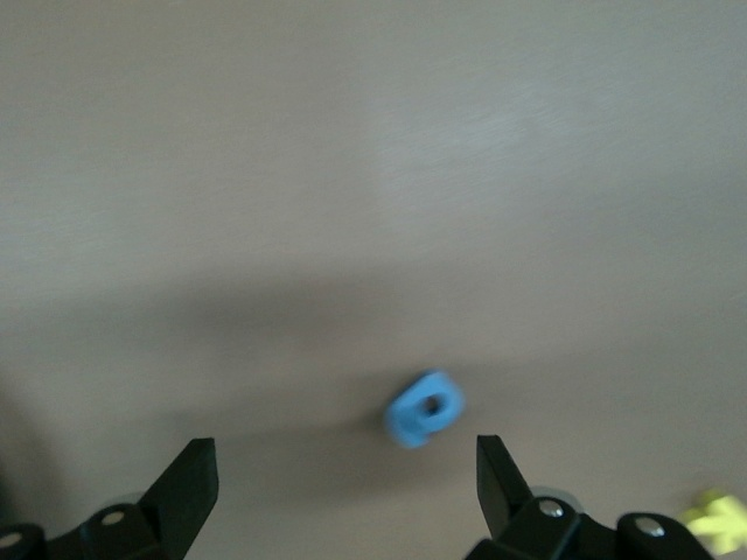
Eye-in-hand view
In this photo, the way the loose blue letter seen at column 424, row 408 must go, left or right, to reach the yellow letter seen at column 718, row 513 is right.
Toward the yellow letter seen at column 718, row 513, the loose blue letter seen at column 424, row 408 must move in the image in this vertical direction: down.
